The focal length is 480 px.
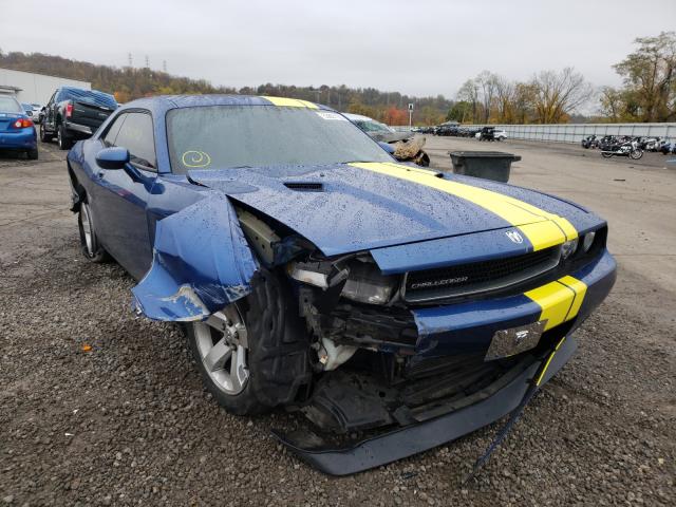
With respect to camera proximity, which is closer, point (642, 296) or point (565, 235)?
point (565, 235)

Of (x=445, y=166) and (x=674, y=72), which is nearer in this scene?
(x=445, y=166)

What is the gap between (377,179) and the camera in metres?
2.45

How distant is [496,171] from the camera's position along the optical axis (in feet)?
20.2

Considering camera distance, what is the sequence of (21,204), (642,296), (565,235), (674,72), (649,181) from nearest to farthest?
(565,235) < (642,296) < (21,204) < (649,181) < (674,72)

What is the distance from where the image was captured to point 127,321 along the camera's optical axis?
9.92ft

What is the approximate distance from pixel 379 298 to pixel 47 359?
199cm

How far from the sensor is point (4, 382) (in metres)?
2.34

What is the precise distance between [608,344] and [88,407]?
9.57 ft

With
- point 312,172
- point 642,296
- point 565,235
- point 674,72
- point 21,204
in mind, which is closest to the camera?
point 565,235

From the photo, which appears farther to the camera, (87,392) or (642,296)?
(642,296)

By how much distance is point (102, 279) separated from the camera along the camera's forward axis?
377cm

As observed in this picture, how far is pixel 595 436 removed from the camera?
207 centimetres

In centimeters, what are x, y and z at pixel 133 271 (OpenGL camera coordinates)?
(-126, -11, -294)

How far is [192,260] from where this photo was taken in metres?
1.75

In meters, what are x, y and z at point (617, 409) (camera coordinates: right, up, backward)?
(1.34, -0.75, -2.28)

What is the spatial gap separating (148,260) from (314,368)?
124 centimetres

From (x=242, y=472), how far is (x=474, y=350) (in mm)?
983

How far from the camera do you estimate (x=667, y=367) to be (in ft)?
8.81

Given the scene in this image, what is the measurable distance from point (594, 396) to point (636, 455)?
436 mm

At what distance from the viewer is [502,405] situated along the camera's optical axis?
6.48 ft

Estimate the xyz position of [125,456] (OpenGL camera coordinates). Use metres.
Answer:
(-0.83, -0.80, -1.87)

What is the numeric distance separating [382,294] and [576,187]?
1096cm
